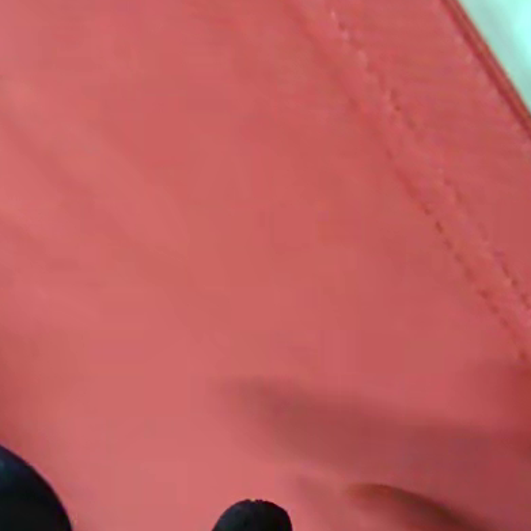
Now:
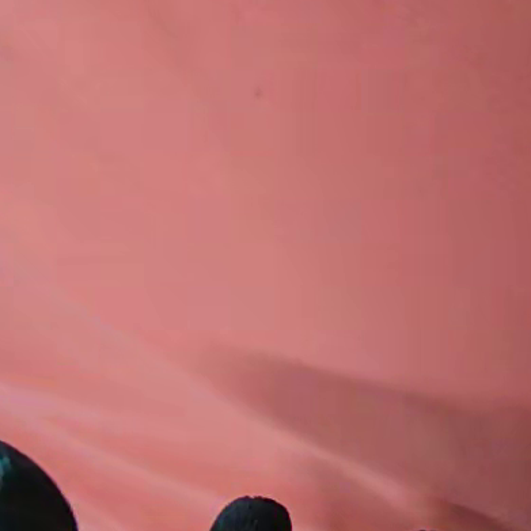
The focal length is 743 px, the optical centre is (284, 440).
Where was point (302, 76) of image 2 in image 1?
out of view
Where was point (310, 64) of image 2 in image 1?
out of view
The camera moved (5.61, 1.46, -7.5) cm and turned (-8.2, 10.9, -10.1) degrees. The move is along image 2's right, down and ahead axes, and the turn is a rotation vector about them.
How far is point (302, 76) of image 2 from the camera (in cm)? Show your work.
Match in image 1: out of view, so can't triangulate
Depth by eye ≈ 11.4 cm
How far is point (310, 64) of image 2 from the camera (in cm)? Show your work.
Match in image 1: out of view, so can't triangulate
Depth by eye ≈ 11.2 cm
